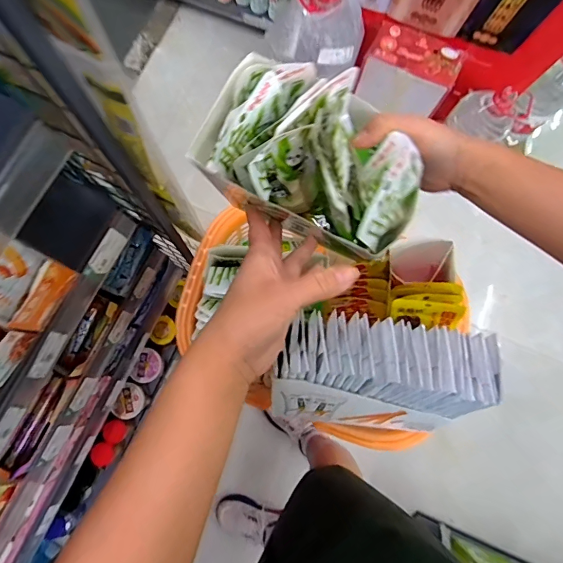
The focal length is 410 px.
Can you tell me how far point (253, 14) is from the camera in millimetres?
1359

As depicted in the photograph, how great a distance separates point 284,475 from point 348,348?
3.182 feet

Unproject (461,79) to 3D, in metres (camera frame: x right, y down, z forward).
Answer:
(0.521, -0.591, 1.186)

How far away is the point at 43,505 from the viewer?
2.703 feet

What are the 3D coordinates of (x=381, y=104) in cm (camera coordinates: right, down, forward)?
(27.5, -49.7, 112.2)

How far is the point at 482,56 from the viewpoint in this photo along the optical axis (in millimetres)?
1094

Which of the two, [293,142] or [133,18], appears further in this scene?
[133,18]

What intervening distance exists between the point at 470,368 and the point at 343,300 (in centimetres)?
18.8

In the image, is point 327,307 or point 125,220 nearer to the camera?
point 125,220

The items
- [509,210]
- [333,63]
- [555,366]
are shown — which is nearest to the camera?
[509,210]

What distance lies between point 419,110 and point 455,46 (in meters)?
0.174

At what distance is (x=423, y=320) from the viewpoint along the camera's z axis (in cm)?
55.7

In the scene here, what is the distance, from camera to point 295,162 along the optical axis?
304mm

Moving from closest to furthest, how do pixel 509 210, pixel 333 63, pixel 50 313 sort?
1. pixel 509 210
2. pixel 50 313
3. pixel 333 63

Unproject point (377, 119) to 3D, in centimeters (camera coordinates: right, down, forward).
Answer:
(7.9, -13.6, 33.4)

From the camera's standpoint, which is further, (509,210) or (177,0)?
(177,0)

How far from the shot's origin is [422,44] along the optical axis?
1055 mm

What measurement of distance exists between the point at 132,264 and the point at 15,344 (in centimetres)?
27.9

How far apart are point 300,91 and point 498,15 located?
972 millimetres

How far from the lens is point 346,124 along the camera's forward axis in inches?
13.49

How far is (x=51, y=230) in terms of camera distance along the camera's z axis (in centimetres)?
49.8

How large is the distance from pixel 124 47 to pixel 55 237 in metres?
1.423

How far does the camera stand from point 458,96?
1254 mm
